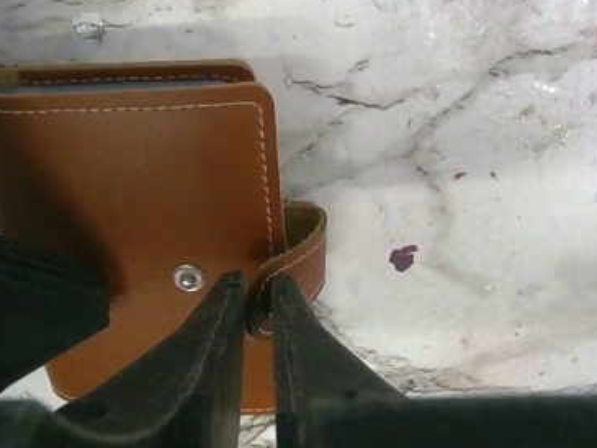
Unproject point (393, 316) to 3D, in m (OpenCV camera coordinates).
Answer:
(0.030, 0.029, 0.202)

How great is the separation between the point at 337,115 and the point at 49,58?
0.073 meters

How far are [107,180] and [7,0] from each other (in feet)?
0.158

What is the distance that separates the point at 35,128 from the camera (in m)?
0.142

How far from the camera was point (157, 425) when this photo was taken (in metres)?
0.066

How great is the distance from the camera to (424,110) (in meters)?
0.163

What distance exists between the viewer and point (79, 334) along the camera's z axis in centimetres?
15.8

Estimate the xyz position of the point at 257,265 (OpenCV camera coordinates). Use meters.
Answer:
(-0.010, 0.010, 0.162)

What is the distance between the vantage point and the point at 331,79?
0.158 m

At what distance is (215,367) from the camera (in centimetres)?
9.7

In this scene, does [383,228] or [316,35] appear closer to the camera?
[316,35]

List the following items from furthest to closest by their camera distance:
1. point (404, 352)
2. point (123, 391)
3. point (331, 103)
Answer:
point (404, 352) > point (331, 103) > point (123, 391)

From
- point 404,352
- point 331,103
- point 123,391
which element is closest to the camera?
point 123,391

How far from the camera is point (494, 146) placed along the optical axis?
0.555 feet

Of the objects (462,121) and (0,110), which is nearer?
(0,110)

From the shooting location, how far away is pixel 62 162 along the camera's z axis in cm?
14.7

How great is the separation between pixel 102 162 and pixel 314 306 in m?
0.083

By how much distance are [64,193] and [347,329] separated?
0.098 m

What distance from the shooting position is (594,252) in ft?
0.620

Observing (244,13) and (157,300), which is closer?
(244,13)

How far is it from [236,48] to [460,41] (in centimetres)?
5.4

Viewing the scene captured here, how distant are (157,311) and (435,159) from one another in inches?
3.34

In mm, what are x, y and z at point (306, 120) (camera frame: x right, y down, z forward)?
(2, -27, 164)
